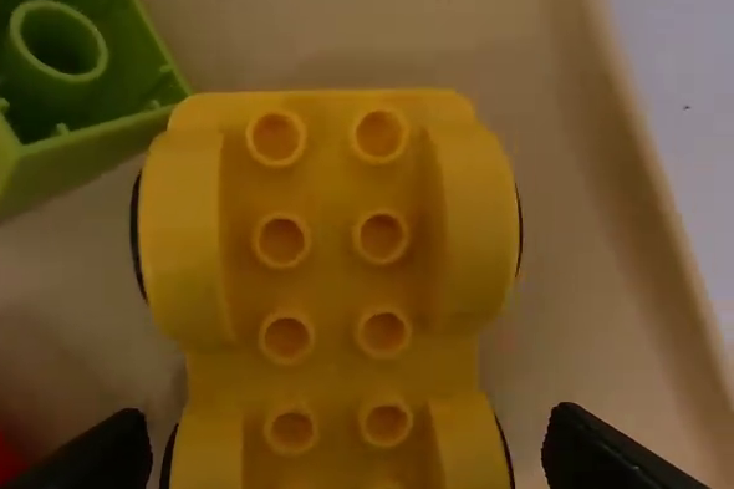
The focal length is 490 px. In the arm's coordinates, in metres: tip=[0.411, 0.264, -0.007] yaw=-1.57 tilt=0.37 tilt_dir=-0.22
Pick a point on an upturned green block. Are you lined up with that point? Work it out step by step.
Upturned green block: at (76, 166)
Where the gripper would land: (349, 433)
Offset right in the picture ≈ -0.047 m
Offset up in the picture ≈ 0.051 m
Picture right, in the arm's axes = (cos(yaw), sin(yaw)) = (cos(-1.57), sin(-1.57)) = (0.001, -1.000)
Picture up, in the arm's axes = (-sin(yaw), cos(yaw)) = (1.000, 0.001)
Move = offset right × picture right + offset up × picture up = -0.047 × (0.001, -1.000) + 0.051 × (1.000, 0.001) = (0.051, 0.047) m
New position = tip + move = (0.411, 0.264) + (0.051, 0.047) = (0.462, 0.311) m
Distance to move = √(0.051² + 0.047²) = 0.069 m
Lined up (within 0.02 m)? 0.069 ≥ 0.02, so no
